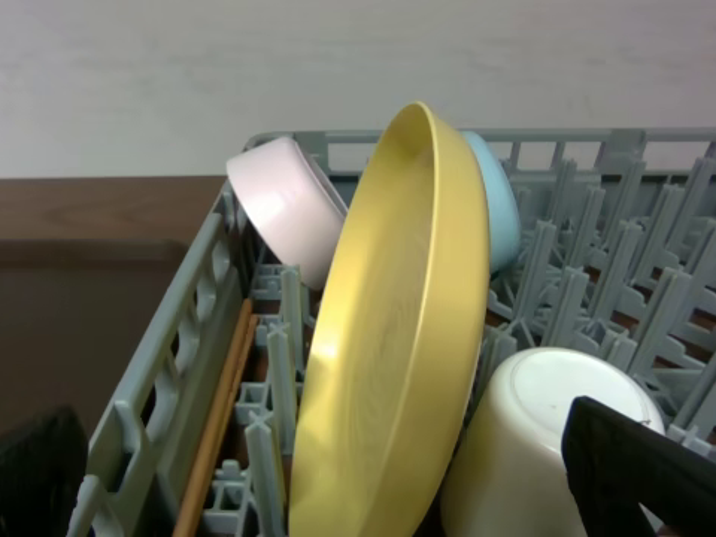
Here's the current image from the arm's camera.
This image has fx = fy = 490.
### Between the surface at (x=669, y=452) and the surface at (x=516, y=385), which is at greater depth?
The surface at (x=516, y=385)

### From the camera, how far is the surface at (x=664, y=476)? Roughly is fine.
7 cm

### What is the distance between the camera and the surface at (x=515, y=321)? Roughly is fine.
36 cm

### Say the depth of the surface at (x=683, y=190). Roughly is fine.
43 cm

### Give an estimate of the distance between the surface at (x=515, y=321) and the surface at (x=407, y=478). Roughly is fine.
25 cm

